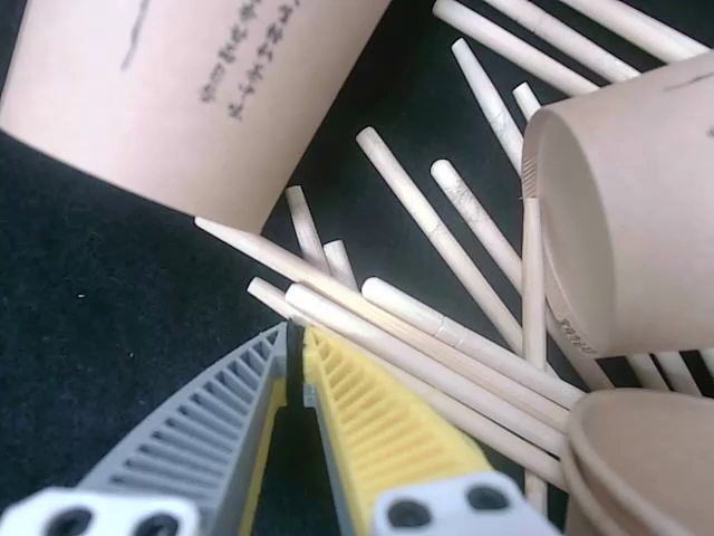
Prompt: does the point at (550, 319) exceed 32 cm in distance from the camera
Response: nope

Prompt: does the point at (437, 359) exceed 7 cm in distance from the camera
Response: yep

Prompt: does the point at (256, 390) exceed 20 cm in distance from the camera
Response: nope

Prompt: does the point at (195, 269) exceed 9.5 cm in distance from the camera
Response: yep

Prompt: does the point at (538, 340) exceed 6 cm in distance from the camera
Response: yep

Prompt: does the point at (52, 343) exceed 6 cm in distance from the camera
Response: yep

